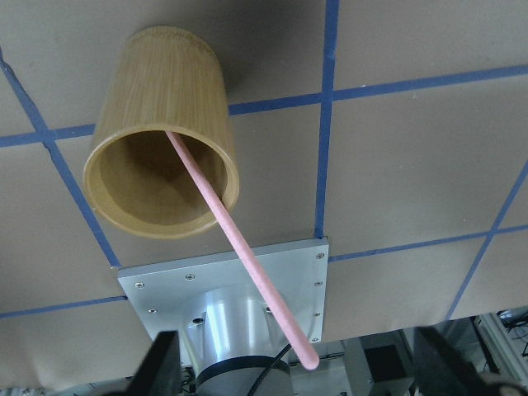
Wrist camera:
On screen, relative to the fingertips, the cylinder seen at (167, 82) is higher.
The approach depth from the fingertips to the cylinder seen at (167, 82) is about 7.6 centimetres.
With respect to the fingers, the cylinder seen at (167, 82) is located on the left.
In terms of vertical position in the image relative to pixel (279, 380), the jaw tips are further up.
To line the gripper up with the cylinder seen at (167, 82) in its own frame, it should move 6.9 centimetres to the left and 11.7 centimetres up.
